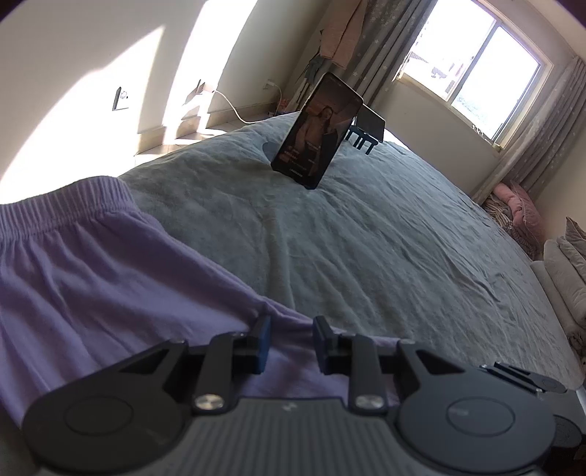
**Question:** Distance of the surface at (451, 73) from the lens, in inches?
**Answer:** The camera is 69.6 in from the surface at (451, 73).

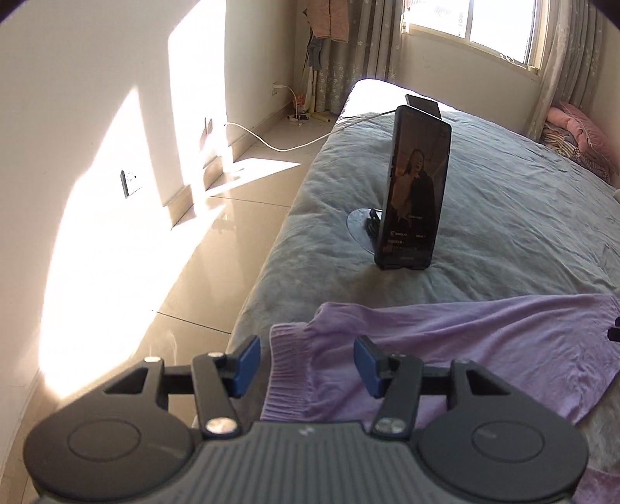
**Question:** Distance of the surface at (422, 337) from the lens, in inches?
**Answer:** The camera is 8.2 in from the surface at (422, 337).

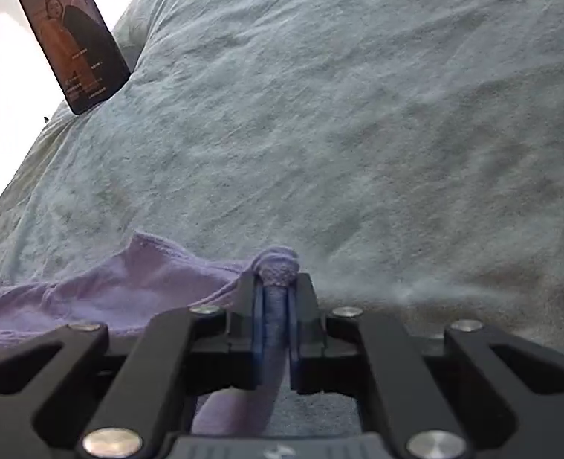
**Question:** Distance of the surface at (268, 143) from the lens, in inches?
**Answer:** The camera is 11.2 in from the surface at (268, 143).

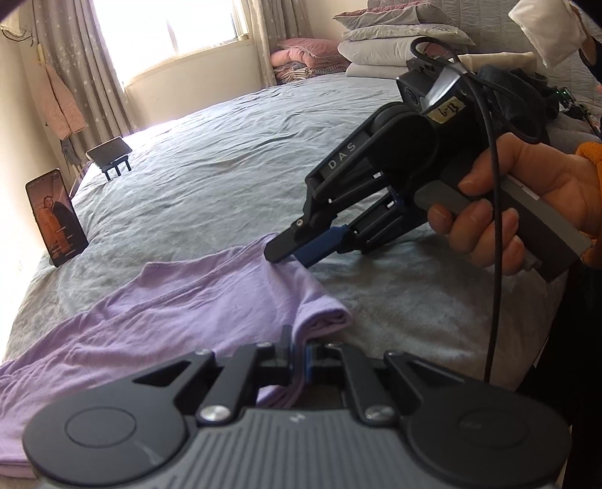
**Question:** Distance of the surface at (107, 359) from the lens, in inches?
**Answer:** The camera is 6.5 in from the surface at (107, 359).

